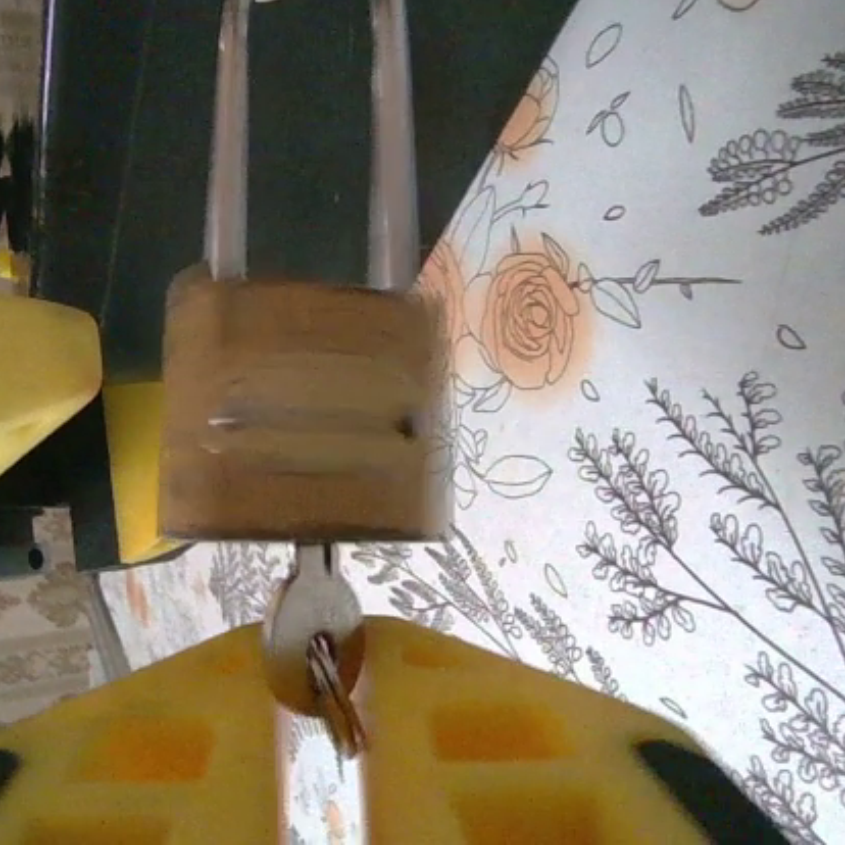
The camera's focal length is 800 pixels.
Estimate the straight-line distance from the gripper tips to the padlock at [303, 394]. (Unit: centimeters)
3.5
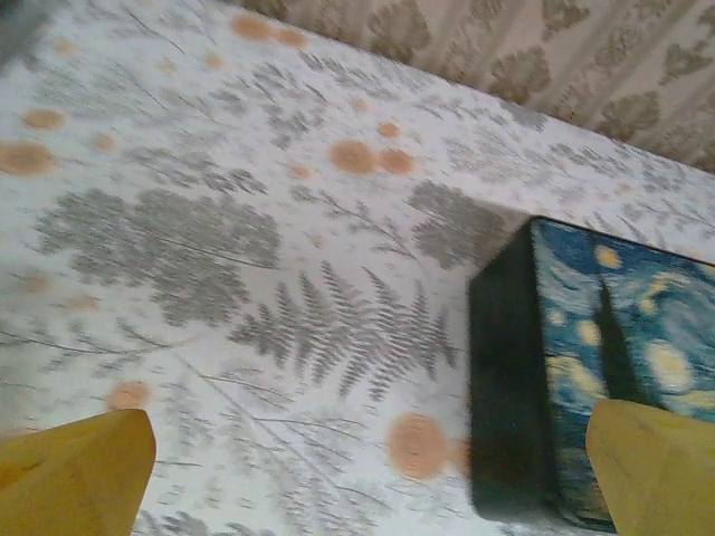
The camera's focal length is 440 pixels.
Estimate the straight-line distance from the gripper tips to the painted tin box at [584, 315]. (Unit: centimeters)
20.5
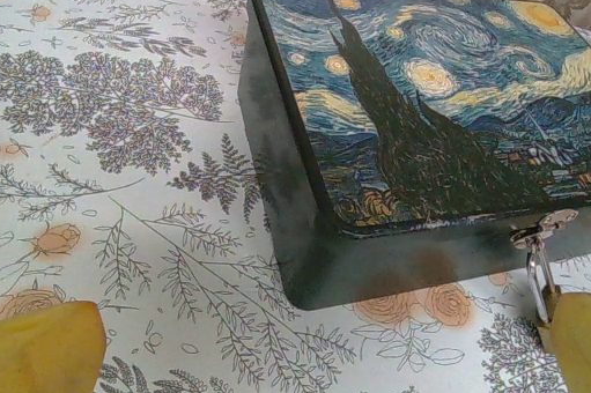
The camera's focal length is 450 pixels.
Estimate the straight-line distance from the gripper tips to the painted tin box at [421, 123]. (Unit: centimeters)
15.0
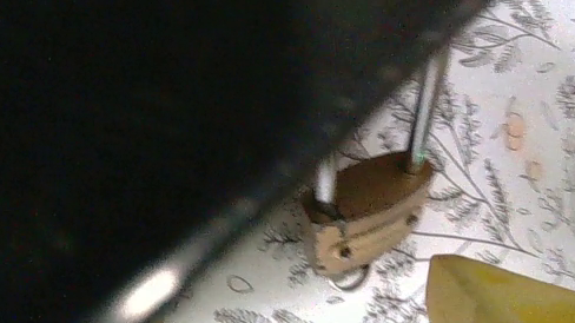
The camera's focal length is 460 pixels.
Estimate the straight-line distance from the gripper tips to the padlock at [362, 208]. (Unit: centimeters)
2.0
